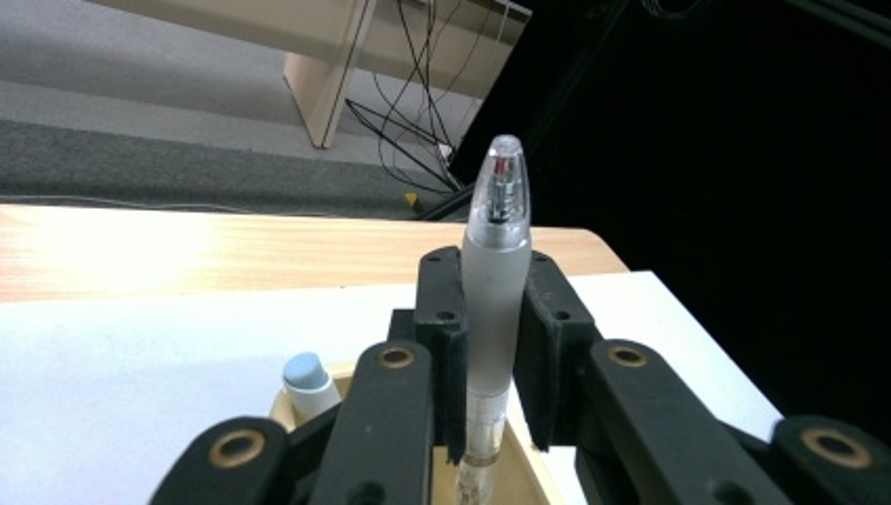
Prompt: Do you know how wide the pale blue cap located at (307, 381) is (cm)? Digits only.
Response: 1.1

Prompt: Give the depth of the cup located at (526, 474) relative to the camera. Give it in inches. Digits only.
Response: 6.1

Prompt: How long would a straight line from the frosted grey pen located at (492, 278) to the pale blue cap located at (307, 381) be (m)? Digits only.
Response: 0.071

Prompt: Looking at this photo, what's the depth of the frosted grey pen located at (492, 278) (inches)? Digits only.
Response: 3.4

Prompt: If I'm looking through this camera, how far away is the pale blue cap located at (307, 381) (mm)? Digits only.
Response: 129

